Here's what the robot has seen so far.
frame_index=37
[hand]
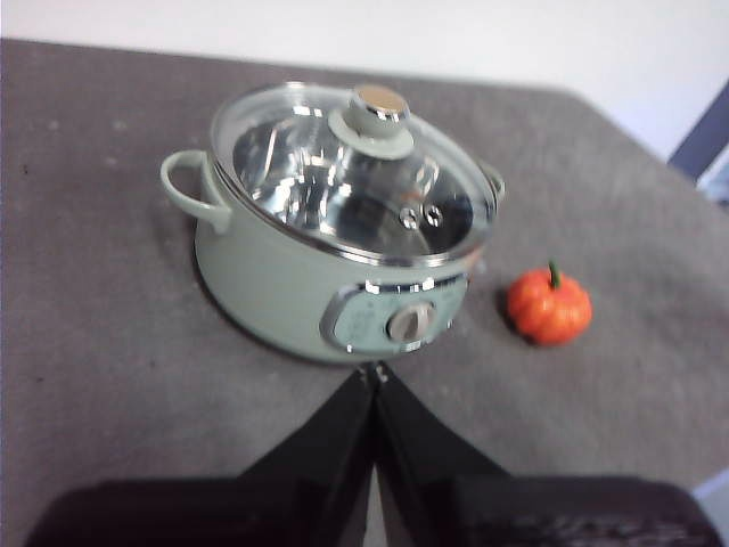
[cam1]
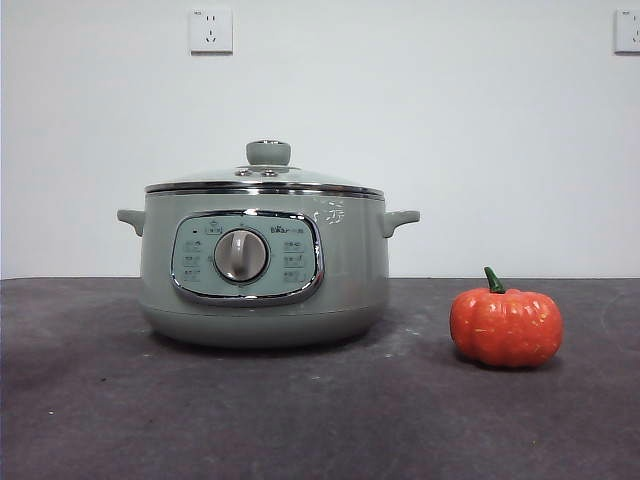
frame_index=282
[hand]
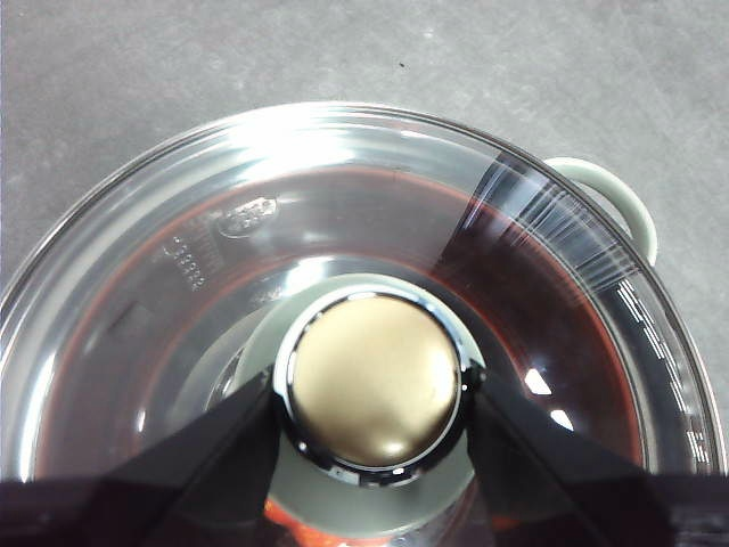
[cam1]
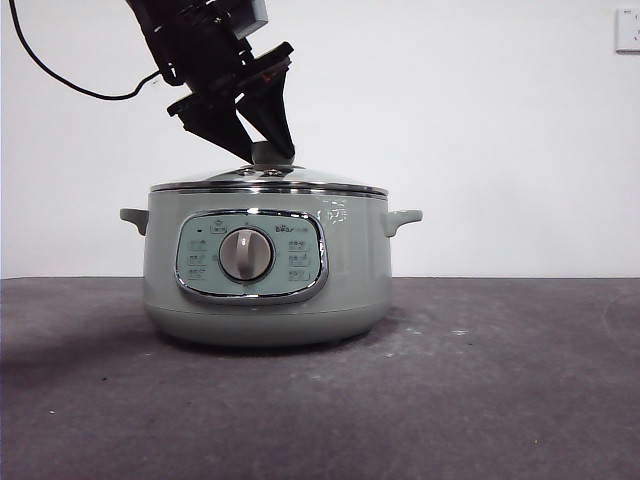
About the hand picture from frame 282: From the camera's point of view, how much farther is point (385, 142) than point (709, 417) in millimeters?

Roughly 44 millimetres farther from the camera.

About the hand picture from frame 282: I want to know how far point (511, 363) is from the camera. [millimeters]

It's roughly 236 millimetres from the lens.

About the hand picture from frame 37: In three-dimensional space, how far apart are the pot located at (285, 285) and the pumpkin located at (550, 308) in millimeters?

roughly 275 millimetres

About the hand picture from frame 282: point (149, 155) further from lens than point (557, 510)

yes

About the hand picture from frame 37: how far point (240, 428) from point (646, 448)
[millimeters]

I'd say 371 millimetres.

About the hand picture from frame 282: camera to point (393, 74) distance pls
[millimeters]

It's 408 millimetres away.

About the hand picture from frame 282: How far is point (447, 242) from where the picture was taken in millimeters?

Roughly 232 millimetres from the viewpoint.

